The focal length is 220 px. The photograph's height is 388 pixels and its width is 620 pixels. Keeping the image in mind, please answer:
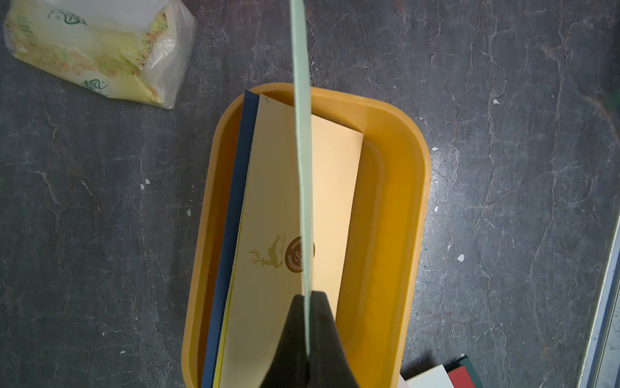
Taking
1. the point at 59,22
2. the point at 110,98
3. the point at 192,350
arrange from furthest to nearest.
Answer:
1. the point at 110,98
2. the point at 59,22
3. the point at 192,350

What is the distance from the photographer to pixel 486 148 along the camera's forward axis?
0.23m

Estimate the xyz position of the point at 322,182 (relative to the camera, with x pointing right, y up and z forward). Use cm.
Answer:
(1.0, 0.3, 16.6)

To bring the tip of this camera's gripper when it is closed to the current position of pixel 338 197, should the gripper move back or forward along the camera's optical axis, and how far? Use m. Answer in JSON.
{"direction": "forward", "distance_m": 0.078}

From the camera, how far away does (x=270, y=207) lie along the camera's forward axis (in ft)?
0.46

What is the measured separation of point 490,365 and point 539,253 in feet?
0.41

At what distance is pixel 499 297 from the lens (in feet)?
0.76

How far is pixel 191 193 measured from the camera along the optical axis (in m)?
0.22

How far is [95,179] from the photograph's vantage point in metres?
0.22

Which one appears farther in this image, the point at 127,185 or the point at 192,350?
the point at 127,185

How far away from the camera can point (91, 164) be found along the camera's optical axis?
0.22m

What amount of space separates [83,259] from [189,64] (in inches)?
8.52

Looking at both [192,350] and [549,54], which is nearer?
[192,350]

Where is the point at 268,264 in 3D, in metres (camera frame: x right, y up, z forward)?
(-0.027, -0.048, 0.141)

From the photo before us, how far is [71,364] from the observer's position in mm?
224

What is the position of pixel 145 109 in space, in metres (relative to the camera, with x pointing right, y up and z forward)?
(-0.167, 0.072, 0.220)

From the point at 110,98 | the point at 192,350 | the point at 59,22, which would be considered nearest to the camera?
the point at 192,350

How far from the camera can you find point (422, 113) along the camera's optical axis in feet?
0.74

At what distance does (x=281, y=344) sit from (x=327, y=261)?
108 mm

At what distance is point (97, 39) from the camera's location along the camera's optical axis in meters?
0.18

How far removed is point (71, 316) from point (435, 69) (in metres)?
0.45

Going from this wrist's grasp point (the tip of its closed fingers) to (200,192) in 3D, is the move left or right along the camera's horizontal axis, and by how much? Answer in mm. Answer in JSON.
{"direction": "left", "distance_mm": 112}

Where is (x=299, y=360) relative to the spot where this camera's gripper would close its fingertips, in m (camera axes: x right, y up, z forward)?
(-0.003, 0.002, -0.031)

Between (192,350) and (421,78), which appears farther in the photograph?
(421,78)

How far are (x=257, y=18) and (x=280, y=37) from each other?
2.9 cm

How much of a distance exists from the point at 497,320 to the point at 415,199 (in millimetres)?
196

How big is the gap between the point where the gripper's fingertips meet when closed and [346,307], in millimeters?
130
